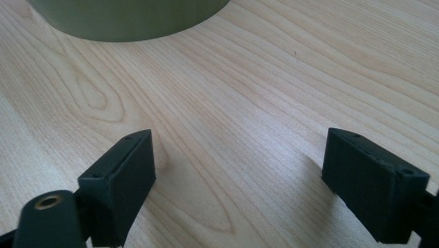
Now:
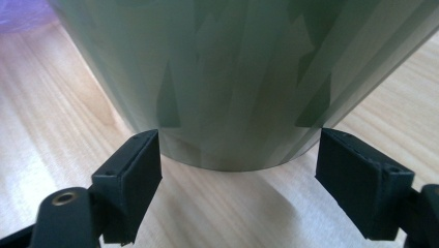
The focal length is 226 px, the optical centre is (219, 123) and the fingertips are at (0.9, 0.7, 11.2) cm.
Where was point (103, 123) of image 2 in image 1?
[21, 16]
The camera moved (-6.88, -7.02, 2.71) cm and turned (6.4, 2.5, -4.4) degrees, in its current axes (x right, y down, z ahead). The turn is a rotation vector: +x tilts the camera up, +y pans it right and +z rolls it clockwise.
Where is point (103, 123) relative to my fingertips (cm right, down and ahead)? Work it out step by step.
Same point in image 1: (21, 16)
Lens distortion: small
Without the rotation = (21, 16) rotated by (-6.4, -2.5, 4.4) degrees = (21, 27)
Shift in y = 27 − 123 = -96 px
Pixels from centre = 27 − 123 = -96 px
Depth = (focal length × move down − pixels from centre × move ahead) / shift = (226 × (-7.02) − (-96) × 2.71) / (-96) = (-1586.52 − (-260.16)) / (-96) = -1326.36 / (-96) = 13.8 cm
Right of the camera = (x − centre x) × depth / focal length = (103 − 219) × 13.8 / 226 = -7.1 cm
Down from the camera = (y − centre y) × depth / focal length = (123 − 123) × 13.8 / 226 = 0.0 cm
From the fingertips = (right, down, depth) − fingertips = (-7.1, 0.0, 13.8) − (0.9, 0.7, 11.2) = (-8.0, -0.7, 2.6) cm
Would the fingertips close on that exact spot? no
